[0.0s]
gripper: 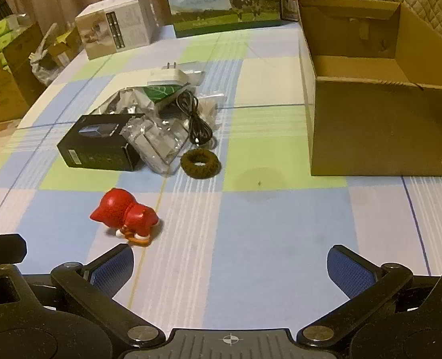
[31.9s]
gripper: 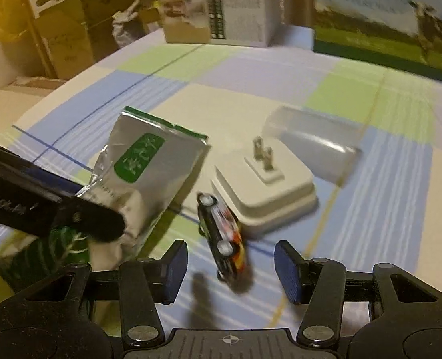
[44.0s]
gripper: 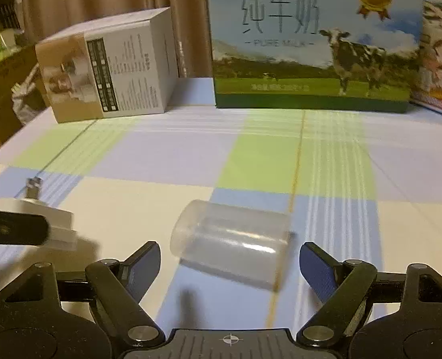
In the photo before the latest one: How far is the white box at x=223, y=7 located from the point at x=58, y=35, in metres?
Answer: 0.887
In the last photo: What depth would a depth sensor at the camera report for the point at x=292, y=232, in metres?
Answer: 0.212
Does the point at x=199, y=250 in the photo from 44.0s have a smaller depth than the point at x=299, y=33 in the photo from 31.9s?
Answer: Yes.
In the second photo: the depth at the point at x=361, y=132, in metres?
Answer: 0.255
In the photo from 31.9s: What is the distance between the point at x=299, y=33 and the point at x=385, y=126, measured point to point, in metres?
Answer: 0.274
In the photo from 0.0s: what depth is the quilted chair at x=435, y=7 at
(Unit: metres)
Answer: 0.586
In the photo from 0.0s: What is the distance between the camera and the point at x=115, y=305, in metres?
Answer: 0.068
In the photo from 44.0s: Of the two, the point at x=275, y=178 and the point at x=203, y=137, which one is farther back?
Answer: point at x=203, y=137
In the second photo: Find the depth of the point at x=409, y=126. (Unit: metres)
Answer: 0.258
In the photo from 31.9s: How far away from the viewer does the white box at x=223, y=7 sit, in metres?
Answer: 0.398
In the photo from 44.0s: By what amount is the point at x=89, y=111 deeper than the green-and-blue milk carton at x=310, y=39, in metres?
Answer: 0.068
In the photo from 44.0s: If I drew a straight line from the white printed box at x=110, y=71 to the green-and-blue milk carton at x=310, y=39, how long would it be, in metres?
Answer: 0.255
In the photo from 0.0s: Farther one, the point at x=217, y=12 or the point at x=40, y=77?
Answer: point at x=40, y=77
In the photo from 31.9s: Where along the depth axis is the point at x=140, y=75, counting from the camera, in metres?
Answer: 0.379
